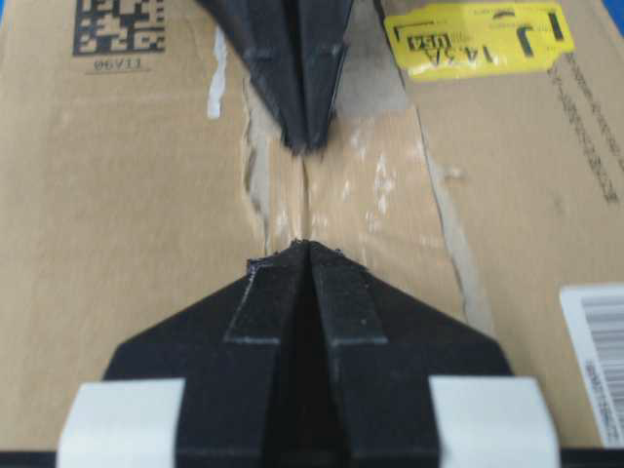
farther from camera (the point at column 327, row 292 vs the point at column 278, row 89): point at column 278, row 89
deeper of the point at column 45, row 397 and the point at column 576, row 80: point at column 576, row 80
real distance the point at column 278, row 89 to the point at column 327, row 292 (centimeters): 7.1
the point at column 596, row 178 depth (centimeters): 18.9
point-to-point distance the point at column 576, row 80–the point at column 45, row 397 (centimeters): 18.6
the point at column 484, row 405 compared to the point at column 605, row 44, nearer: point at column 484, row 405
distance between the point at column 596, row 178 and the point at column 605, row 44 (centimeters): 5.8
